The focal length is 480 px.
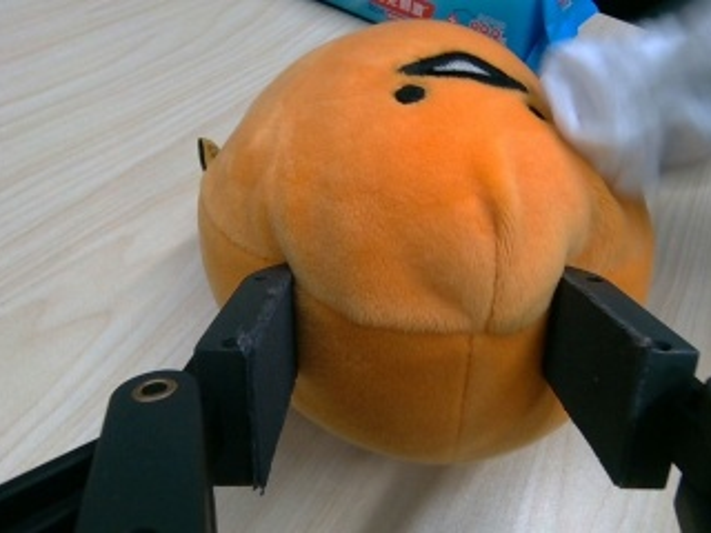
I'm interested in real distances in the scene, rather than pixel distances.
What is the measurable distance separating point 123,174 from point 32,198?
0.118ft

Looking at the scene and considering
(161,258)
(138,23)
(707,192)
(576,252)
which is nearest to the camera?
(576,252)

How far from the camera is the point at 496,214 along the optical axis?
80 mm

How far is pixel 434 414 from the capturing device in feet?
0.29

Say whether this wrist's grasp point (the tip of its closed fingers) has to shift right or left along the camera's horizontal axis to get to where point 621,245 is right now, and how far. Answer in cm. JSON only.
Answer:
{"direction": "right", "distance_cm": 3.8}

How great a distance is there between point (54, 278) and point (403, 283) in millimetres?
150

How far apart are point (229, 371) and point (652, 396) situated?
5.7 centimetres

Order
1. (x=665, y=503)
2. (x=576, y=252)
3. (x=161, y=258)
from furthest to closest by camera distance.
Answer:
(x=161, y=258)
(x=665, y=503)
(x=576, y=252)

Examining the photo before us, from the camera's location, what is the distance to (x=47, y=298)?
17.5 cm

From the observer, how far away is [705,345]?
191 millimetres

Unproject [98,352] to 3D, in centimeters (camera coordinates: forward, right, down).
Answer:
(16.4, -8.5, 2.8)

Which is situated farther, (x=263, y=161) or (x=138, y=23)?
(x=138, y=23)

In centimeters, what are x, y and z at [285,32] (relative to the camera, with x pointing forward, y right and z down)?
(31.9, -4.6, -15.5)

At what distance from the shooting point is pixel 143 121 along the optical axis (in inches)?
9.60

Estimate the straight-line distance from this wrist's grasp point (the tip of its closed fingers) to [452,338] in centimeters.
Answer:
2.8

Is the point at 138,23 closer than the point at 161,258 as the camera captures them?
No

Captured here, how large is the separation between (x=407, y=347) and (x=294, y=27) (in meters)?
0.30

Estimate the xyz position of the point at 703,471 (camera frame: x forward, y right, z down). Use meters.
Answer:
(0.059, 0.044, 0.026)

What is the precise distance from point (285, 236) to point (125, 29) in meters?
0.28

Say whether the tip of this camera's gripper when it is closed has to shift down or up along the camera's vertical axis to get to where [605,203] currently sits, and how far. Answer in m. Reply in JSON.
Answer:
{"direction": "up", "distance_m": 0.020}

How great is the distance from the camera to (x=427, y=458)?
101 millimetres

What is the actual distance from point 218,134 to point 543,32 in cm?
20.7

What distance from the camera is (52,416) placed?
0.489 feet

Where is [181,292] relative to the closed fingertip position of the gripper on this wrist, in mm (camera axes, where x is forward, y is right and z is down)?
(69, -79, 2)

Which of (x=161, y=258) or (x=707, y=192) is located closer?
(x=161, y=258)

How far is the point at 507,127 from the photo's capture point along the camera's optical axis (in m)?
0.08

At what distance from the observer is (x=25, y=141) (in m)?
0.23
